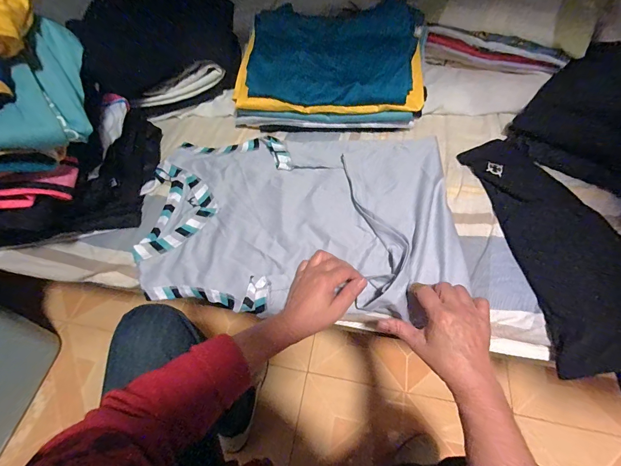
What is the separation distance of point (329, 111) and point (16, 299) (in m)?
0.81

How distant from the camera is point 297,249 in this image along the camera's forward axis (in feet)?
1.61

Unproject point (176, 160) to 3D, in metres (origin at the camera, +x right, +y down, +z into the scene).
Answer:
(-0.255, -0.139, 0.591)

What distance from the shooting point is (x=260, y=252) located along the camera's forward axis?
0.50m

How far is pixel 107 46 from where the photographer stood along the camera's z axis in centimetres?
54.5

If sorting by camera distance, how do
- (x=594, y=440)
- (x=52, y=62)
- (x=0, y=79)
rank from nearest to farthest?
1. (x=0, y=79)
2. (x=52, y=62)
3. (x=594, y=440)

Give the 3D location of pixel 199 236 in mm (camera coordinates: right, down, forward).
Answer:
(-186, 6, 520)

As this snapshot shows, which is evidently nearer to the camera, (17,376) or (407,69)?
(407,69)

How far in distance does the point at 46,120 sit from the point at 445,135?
63.0 cm

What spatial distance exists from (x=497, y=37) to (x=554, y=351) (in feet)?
1.88

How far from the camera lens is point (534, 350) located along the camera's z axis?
1.448ft

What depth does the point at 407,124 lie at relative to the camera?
0.60m

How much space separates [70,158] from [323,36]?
20.01 inches

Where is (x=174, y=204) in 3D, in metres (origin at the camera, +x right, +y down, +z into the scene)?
(-0.241, -0.051, 0.549)

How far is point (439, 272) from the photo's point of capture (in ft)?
1.46

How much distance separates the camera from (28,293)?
727mm

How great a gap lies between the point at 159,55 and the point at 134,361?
0.57 meters

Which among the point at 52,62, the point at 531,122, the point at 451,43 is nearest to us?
the point at 52,62

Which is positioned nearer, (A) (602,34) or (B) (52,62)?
(B) (52,62)

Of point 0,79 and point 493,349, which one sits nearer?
point 0,79

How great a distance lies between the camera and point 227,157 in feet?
1.96

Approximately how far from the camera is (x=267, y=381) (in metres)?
0.79

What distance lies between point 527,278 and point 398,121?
345 millimetres
